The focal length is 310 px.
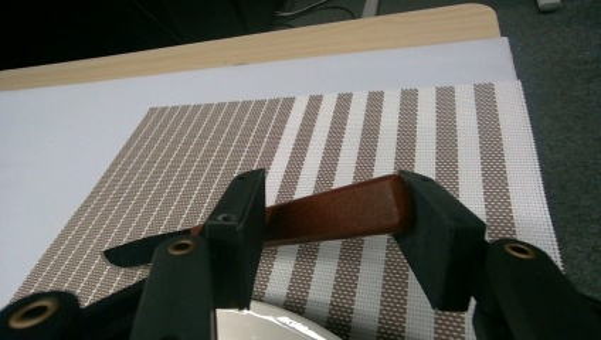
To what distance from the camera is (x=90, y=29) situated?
128.8 cm

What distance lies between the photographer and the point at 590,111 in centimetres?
97.6

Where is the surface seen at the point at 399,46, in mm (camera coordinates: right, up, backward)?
(91, 113, -281)

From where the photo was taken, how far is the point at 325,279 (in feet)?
0.500

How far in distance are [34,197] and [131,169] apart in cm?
9.4

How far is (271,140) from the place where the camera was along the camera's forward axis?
222mm

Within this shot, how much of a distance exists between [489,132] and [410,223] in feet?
0.417

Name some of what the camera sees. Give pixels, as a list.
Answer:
- red-brown wooden handle (333, 208)

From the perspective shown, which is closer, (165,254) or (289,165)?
(165,254)

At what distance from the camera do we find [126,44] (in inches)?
56.66

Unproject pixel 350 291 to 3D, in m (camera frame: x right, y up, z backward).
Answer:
(0.024, -0.058, -0.146)

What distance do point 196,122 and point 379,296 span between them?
198 mm

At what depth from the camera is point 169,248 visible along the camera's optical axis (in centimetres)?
6.7

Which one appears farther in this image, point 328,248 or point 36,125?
point 36,125

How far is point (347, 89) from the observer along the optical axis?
233 millimetres

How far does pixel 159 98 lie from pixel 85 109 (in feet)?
0.325

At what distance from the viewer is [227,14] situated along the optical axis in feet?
4.676

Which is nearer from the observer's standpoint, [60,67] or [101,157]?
[101,157]
